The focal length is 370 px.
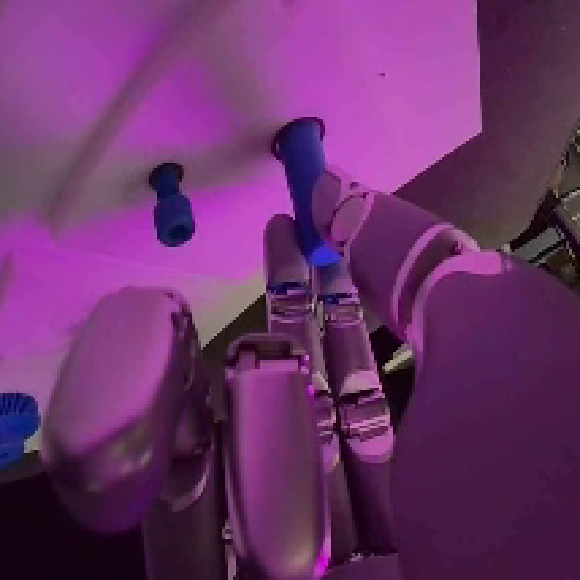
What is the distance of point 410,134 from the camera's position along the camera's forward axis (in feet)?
0.599

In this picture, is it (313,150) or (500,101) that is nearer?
(313,150)

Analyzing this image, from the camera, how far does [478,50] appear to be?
5.67 inches

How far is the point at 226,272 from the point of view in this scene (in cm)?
21.5

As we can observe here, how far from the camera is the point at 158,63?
9.8cm

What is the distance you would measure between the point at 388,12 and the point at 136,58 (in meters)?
0.081

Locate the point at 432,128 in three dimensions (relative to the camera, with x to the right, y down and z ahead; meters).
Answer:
(0.074, -0.074, 0.187)

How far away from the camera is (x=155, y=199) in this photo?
14.0 cm

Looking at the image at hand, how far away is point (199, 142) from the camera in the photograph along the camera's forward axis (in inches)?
4.99

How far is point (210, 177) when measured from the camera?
144mm

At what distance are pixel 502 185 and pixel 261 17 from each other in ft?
0.996

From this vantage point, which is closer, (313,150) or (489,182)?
(313,150)

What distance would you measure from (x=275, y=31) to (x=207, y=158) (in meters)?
0.045

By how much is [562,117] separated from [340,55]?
230 mm

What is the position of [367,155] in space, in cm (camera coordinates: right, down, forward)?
(3.7, -5.5, 18.2)

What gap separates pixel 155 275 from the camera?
18.1 centimetres

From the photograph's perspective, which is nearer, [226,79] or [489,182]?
[226,79]
